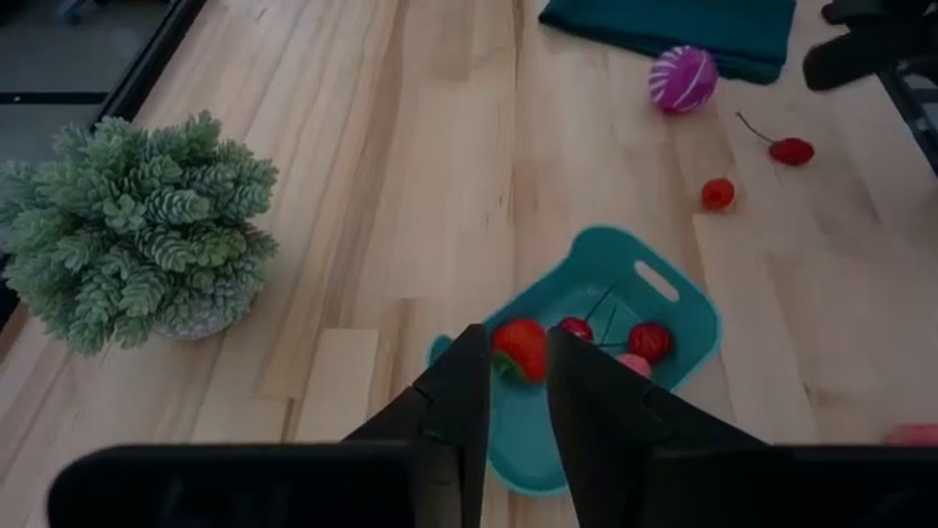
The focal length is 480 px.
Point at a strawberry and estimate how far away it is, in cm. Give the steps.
Location: (516, 360)
Edges: (519, 320), (519, 376)
Size in pixels = 376 - 320 = 56 px
Actual size ≈ 3.4 cm
Distance from the camera = focal length × actual size / size in pixels = 480 × 3.4 / 56 = 29.1 cm
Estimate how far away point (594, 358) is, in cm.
8.6
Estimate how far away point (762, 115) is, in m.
0.43
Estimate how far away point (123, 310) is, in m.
0.25
